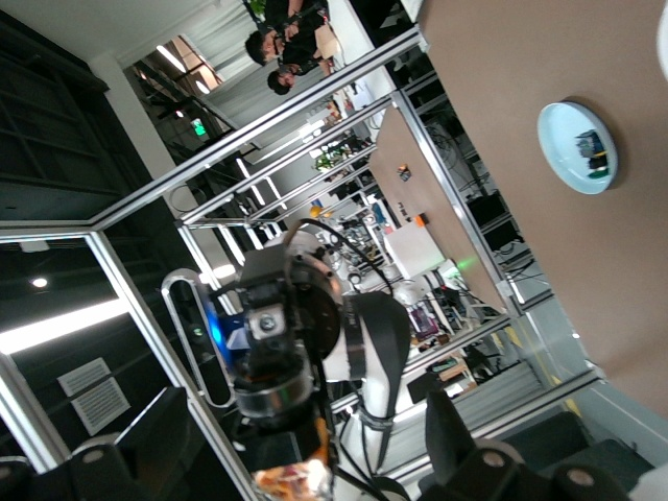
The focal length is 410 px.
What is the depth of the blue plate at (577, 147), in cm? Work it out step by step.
Real span: about 18.1 cm
Opposite edges: (555, 102), (601, 192)
Apparent span = sqrt((601 - 555)^2 + (192 - 102)^2) = 101 px
Depth = focal length * real span / apparent span = 410 * 18.1 / 101 = 73.5 cm
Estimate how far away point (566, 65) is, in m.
0.66
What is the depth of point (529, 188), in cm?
101.7
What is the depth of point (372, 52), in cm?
117.4
